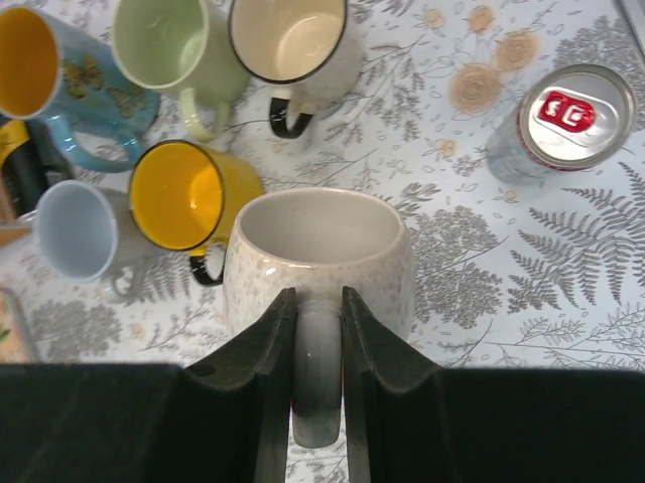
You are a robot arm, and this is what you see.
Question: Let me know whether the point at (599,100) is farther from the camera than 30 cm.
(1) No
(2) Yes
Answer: (1)

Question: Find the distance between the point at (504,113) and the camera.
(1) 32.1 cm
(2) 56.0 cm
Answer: (1)

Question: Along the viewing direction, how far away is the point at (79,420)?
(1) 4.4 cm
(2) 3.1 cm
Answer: (2)

